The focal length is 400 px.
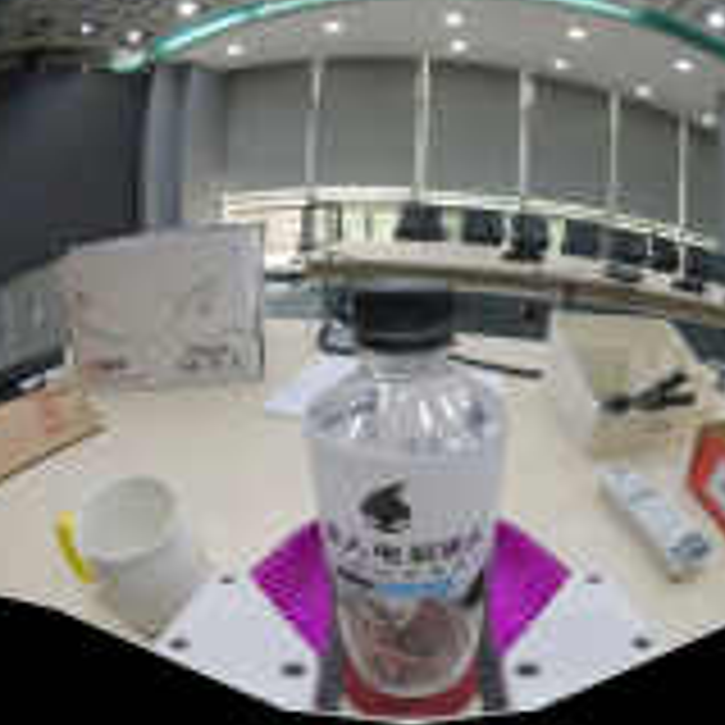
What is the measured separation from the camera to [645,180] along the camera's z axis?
4.15 m

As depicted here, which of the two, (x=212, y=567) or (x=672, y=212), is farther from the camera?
(x=672, y=212)

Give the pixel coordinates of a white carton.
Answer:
(617, 385)

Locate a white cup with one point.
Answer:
(129, 544)

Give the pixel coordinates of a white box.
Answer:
(166, 303)

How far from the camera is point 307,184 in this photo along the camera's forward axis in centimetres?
477.4

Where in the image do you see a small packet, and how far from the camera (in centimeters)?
[663, 540], 22.2 centimeters

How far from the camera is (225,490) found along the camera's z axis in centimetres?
34.8

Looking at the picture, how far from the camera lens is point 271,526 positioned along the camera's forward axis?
30.7cm

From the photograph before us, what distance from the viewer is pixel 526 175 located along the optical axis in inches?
175.66

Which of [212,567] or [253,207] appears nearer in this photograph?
[212,567]

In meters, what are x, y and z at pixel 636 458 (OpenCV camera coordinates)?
(0.304, 0.110, 0.362)

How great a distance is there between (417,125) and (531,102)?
62.26 inches

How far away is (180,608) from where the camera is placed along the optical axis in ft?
0.61

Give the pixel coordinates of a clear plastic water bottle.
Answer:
(408, 471)

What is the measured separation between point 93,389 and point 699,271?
22.540 feet

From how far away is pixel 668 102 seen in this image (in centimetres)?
320.3

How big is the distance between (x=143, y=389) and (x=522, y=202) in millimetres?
5191

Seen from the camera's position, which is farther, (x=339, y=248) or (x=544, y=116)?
(x=544, y=116)

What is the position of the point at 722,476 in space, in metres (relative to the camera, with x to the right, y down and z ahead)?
(0.341, 0.113, 0.249)

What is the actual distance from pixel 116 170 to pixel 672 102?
6.92 m

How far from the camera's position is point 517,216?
14.669 feet
